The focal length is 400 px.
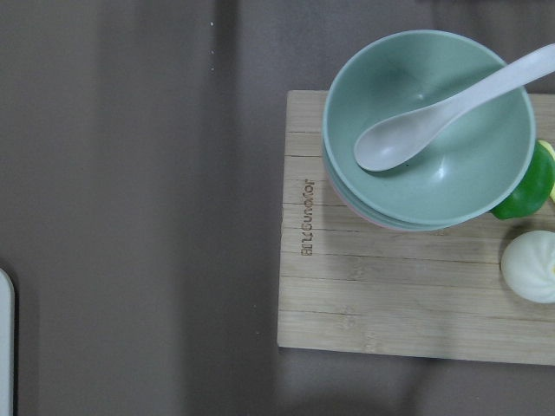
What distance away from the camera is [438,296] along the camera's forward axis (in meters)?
0.354

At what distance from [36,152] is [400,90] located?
359 millimetres

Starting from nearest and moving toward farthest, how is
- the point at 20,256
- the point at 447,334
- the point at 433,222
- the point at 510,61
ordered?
the point at 433,222, the point at 447,334, the point at 510,61, the point at 20,256

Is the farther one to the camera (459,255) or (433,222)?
(459,255)

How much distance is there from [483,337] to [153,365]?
30.4cm

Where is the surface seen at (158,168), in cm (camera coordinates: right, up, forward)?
(-12.0, 3.8, 40.0)

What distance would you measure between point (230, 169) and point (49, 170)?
0.613 ft

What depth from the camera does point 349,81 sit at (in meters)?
0.275

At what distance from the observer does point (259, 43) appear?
399 mm

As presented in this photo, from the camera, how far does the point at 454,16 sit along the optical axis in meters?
0.383

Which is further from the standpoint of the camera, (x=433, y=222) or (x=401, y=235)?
(x=401, y=235)

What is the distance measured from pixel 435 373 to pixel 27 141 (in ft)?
1.512

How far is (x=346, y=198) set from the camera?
291 millimetres

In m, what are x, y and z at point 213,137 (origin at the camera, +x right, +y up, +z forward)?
(-0.064, 0.069, 0.397)

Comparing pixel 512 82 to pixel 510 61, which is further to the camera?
pixel 510 61

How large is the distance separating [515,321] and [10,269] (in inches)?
19.03

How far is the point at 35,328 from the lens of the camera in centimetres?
40.1

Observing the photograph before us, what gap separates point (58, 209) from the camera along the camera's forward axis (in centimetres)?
40.6

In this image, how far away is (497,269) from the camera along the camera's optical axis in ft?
1.153

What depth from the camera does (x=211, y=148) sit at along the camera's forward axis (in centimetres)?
39.6

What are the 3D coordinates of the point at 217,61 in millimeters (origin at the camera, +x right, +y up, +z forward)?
(-61, 146, 401)

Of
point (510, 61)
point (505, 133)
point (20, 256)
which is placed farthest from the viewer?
point (20, 256)

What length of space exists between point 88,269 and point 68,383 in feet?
0.374
